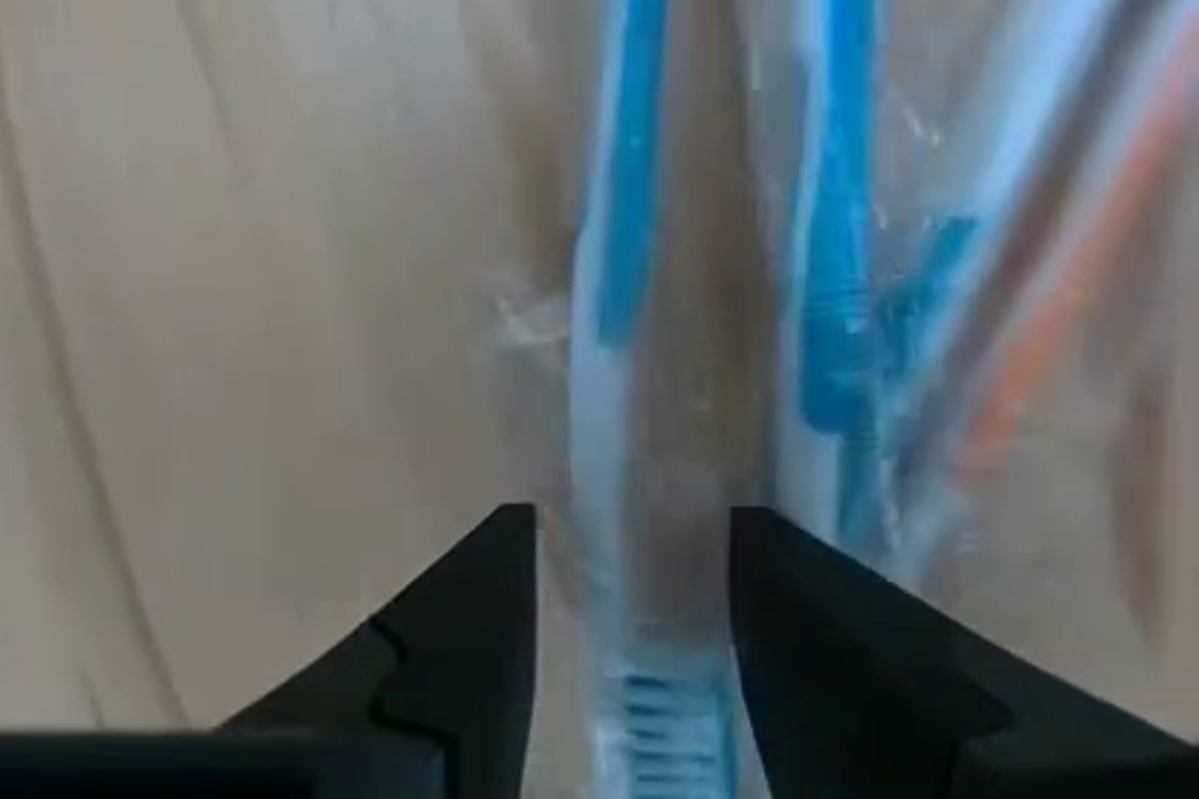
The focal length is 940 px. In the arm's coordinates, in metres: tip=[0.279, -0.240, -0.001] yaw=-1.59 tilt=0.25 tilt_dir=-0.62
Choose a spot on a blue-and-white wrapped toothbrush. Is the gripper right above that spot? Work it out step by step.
Blue-and-white wrapped toothbrush: at (615, 293)
Spot straight below the gripper: (623, 526)
Offset right in the image: about -0.002 m
Offset up in the image: about 0.029 m
Image right, in the arm's axes = (cos(yaw), sin(yaw)) = (cos(-1.59), sin(-1.59)) = (-0.019, -1.000)
Image up, in the arm's axes = (-sin(yaw), cos(yaw)) = (1.000, -0.019)
Move = offset right * image right + offset up * image up = -0.002 * (-0.019, -1.000) + 0.029 * (1.000, -0.019) = (0.029, 0.001) m
New position = tip + move = (0.279, -0.240) + (0.029, 0.001) = (0.308, -0.239) m
Length of the move = sqrt(0.029^2 + 0.001^2) = 0.029 m
Lined up (within 0.02 m)? 0.029 >= 0.02, so no
